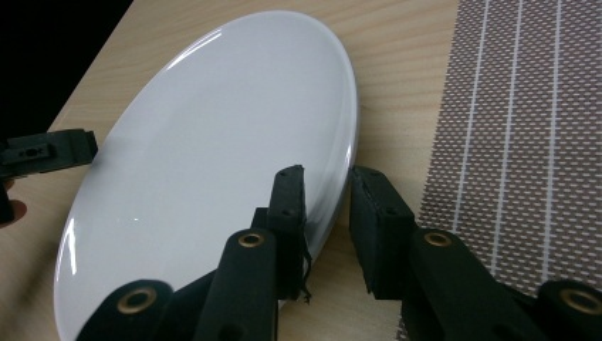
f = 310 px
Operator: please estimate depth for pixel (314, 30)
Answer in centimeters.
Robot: Approx. 16.0 cm
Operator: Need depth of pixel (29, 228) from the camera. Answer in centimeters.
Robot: Approx. 30.1 cm
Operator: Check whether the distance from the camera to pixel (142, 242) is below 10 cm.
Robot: No
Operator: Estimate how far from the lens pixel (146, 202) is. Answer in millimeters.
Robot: Approx. 200 mm
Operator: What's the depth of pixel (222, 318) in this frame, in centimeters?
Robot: Approx. 4.9 cm
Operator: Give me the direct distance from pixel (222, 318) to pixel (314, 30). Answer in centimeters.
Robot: Approx. 14.8 cm
